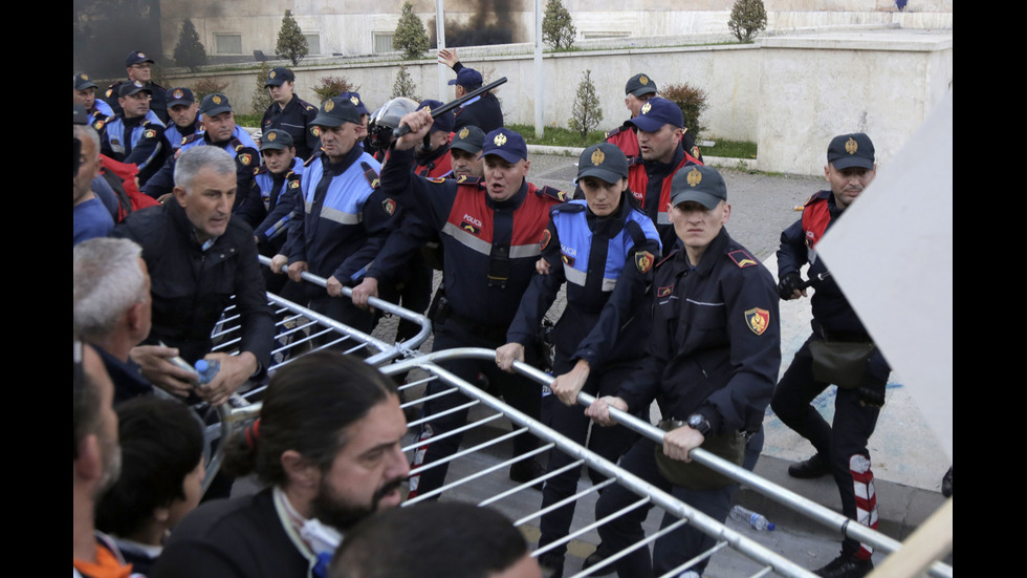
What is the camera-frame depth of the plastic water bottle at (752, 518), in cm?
461.3
